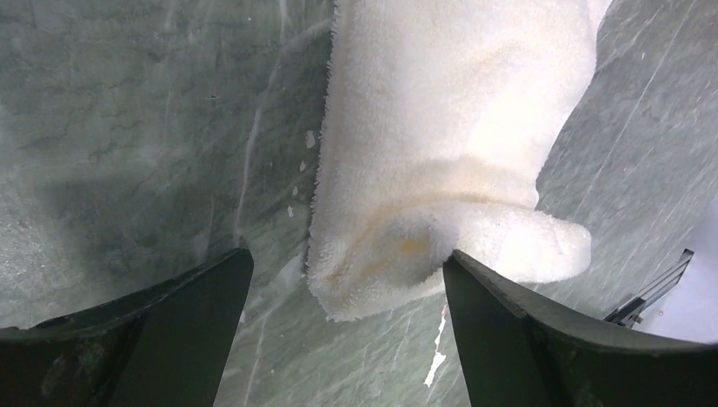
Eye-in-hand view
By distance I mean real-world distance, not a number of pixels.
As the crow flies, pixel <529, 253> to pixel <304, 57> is 14.0 centimeters.
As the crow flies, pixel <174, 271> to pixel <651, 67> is 34.4 centimeters.
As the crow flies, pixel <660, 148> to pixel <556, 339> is 40.4 centimeters.
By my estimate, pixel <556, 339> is 6.5 centimeters from the camera.
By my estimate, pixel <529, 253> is 18.7 centimeters from the camera.
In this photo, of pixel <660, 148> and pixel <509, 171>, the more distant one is pixel <660, 148>.
